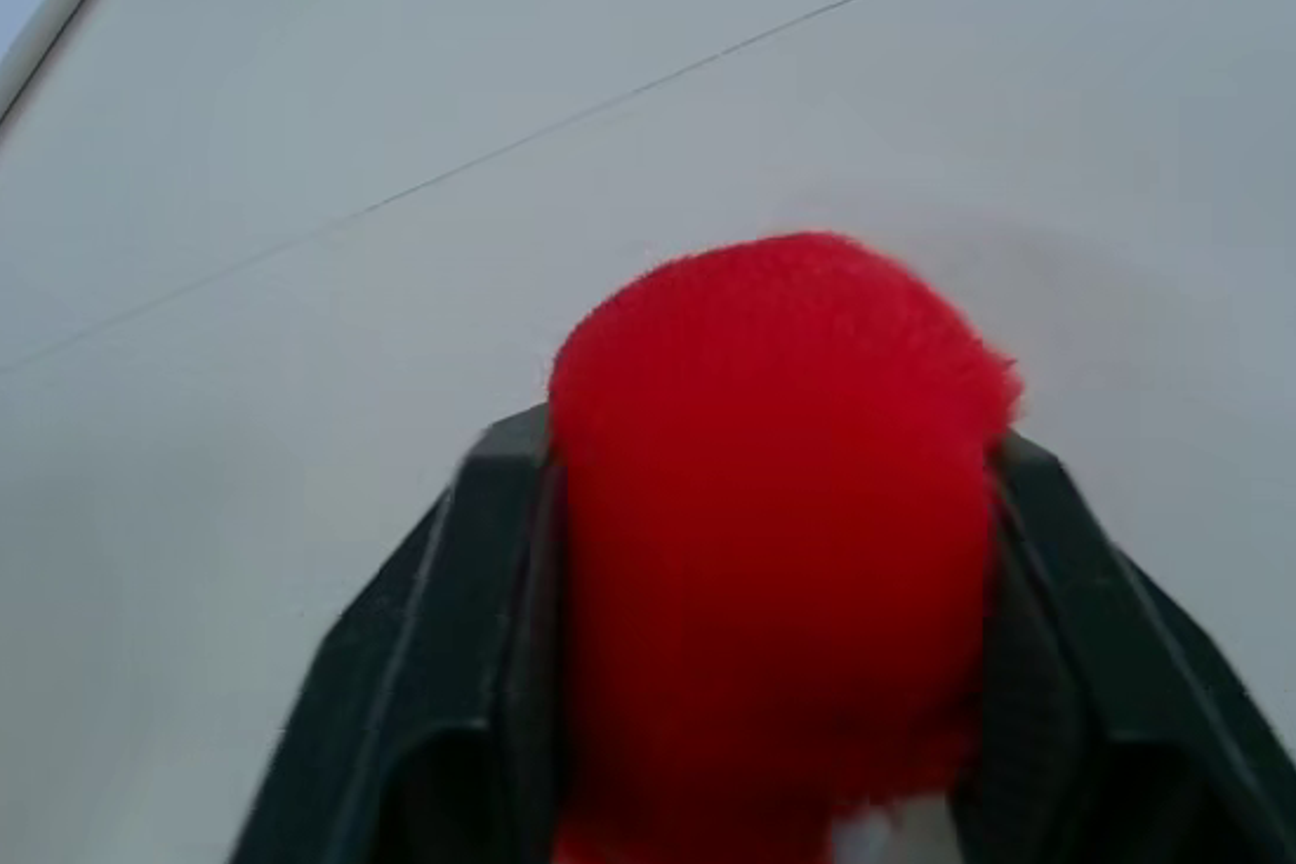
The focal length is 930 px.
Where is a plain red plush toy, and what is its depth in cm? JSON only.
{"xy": [778, 413], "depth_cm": 7.1}
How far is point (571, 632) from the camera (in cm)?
7.3
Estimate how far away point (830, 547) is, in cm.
6.7
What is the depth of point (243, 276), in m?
0.216
